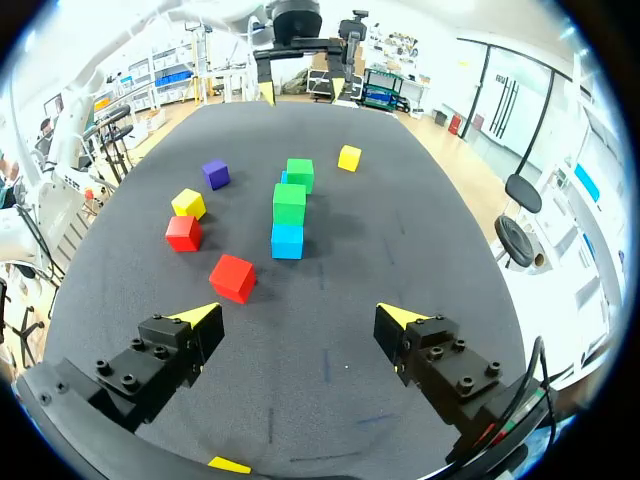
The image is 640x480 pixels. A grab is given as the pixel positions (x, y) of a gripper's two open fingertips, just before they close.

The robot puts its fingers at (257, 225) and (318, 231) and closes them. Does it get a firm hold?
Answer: Yes

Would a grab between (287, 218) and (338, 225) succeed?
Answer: No

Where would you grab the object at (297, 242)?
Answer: [[263, 222], [313, 224]]

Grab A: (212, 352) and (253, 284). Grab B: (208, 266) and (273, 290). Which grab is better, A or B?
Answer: B

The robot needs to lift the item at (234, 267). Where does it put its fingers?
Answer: [[209, 304], [259, 262]]

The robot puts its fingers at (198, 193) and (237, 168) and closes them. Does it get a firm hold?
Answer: Yes

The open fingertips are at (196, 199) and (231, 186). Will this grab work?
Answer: No

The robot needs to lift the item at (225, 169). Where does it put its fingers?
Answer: [[200, 186], [231, 172]]

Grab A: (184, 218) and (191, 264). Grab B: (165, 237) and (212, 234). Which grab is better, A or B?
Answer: B

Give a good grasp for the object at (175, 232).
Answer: [[160, 241], [215, 237]]

